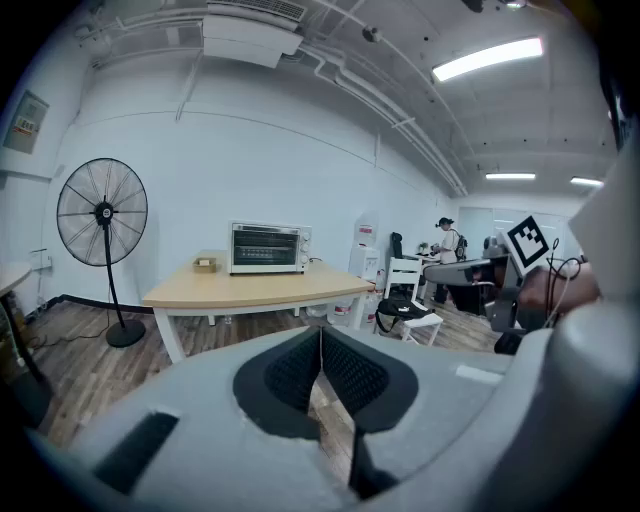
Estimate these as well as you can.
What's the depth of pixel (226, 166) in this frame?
around 120.5 cm
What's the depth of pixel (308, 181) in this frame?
around 164.6 cm
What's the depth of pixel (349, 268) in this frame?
around 214.2 cm
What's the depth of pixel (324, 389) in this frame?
around 85.9 cm
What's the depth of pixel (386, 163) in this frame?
around 223.5 cm
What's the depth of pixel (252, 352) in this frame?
around 7.0 cm
